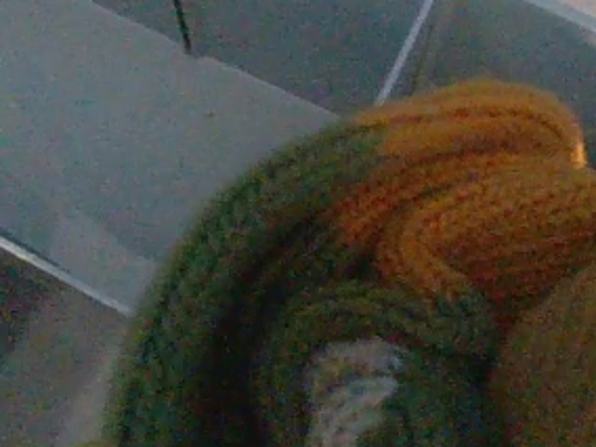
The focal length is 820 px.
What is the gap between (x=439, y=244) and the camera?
0.079 meters

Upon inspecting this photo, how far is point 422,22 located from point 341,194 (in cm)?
8.0

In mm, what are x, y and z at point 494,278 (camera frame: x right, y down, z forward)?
(19, 5, 80)

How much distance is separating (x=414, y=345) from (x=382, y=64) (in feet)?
0.393

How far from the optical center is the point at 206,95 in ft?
0.742

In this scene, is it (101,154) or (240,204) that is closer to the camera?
(240,204)

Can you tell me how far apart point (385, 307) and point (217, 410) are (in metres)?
0.018

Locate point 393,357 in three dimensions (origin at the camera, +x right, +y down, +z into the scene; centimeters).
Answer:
(0.9, 1.2, 7.6)

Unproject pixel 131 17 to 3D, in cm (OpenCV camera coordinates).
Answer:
(-4.7, -5.9, 23.1)

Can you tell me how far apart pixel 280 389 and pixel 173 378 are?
1.1 cm

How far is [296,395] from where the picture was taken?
0.076 m

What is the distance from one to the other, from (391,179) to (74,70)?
0.557ft

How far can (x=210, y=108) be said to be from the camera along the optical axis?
0.225 m

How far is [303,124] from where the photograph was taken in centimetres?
22.3

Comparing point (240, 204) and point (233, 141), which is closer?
point (240, 204)

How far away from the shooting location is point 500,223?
7.7cm

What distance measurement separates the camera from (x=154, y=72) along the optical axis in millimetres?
229

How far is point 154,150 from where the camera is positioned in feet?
0.729

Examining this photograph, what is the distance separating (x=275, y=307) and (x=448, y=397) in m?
0.018

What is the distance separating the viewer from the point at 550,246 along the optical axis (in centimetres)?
7.7
